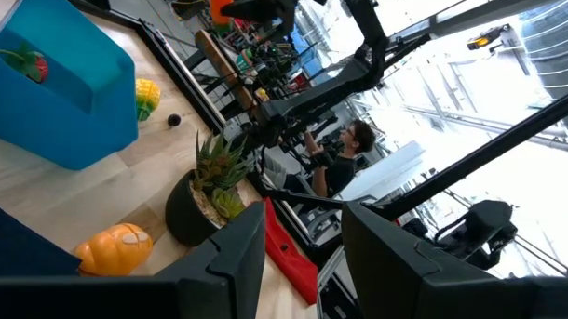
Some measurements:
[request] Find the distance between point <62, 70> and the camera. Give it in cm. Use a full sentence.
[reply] Seen from the camera, point <62, 70> lies at a depth of 37.6 centimeters.
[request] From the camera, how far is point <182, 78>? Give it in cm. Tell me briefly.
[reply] Judging by eye, point <182, 78> is 75.4 centimeters from the camera.
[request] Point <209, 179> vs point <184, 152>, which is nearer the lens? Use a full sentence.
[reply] Between point <209, 179> and point <184, 152>, the lens is nearest to point <209, 179>.
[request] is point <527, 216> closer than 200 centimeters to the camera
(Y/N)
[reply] N
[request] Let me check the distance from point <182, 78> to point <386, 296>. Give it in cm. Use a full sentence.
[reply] The vector from point <182, 78> to point <386, 296> has a length of 77.3 centimeters.
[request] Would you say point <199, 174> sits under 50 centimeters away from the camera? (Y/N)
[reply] Y
